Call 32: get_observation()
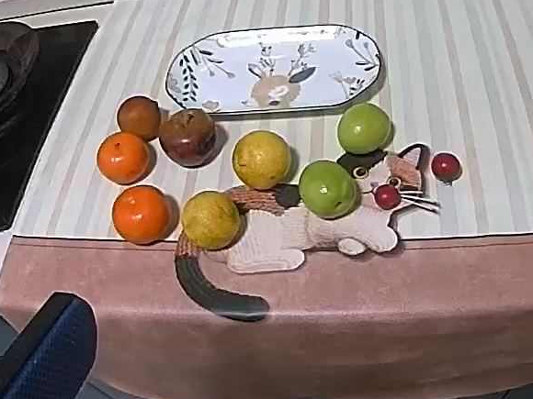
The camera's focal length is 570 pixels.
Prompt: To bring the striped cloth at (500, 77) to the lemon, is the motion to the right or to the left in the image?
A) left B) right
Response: A

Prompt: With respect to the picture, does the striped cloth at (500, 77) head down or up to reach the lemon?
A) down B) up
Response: A

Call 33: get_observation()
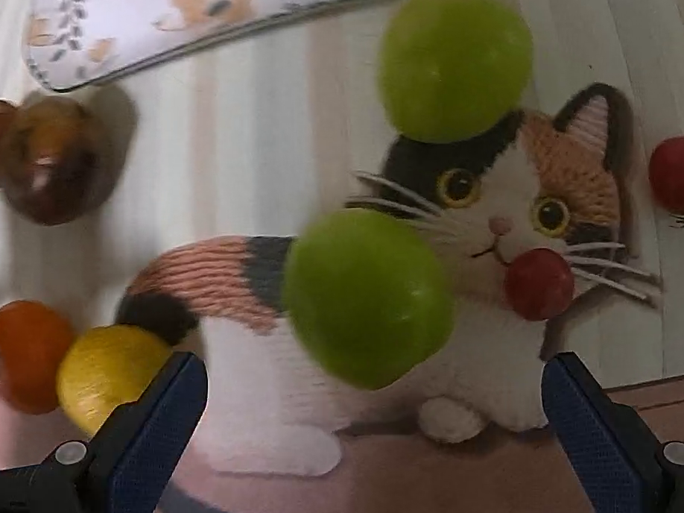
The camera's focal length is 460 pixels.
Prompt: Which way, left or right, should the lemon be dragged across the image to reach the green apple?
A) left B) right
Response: B

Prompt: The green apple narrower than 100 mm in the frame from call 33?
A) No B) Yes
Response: B

